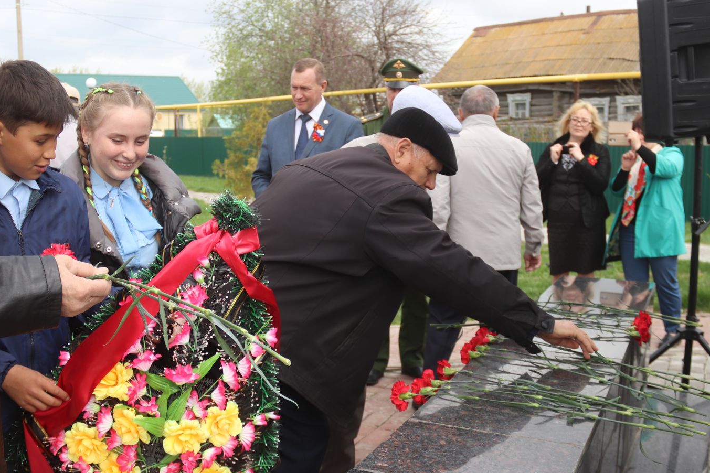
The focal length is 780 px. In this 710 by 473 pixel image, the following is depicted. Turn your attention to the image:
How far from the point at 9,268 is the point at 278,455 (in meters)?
1.09

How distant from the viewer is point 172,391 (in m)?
2.06

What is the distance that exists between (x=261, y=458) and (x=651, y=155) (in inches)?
210

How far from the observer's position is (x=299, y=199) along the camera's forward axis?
292 cm

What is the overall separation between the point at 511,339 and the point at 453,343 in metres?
1.67

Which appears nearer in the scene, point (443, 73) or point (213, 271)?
point (213, 271)

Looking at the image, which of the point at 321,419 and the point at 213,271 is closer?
the point at 213,271

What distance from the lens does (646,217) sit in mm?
6695

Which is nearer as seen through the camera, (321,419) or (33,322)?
(33,322)

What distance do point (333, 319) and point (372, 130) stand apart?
15.8 ft

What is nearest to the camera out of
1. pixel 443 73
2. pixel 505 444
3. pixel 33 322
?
pixel 33 322

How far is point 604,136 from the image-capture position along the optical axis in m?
7.25

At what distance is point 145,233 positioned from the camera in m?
2.80

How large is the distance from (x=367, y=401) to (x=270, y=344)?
3.16 metres

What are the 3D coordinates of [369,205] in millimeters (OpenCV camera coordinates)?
(49, -112, 2795)

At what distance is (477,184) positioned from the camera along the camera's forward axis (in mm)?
5513

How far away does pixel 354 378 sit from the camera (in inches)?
116

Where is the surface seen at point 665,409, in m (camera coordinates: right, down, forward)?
(2.01, 1.13, 5.18)

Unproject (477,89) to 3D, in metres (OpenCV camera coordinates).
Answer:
(0.90, -1.08, 5.81)

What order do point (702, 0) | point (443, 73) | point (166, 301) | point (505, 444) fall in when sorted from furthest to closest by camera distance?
point (443, 73) > point (702, 0) > point (505, 444) > point (166, 301)

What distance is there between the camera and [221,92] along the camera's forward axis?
28.3m

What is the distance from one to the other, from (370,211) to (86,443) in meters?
1.27

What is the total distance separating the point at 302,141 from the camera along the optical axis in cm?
605
